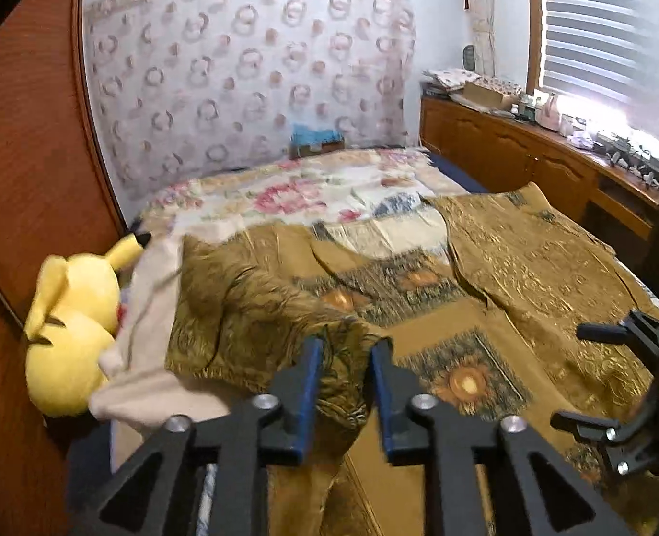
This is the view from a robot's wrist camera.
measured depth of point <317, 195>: 110.6 centimeters
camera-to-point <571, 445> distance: 14.2 centimeters
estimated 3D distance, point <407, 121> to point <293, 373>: 239.7 centimeters
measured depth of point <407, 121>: 207.3 centimeters
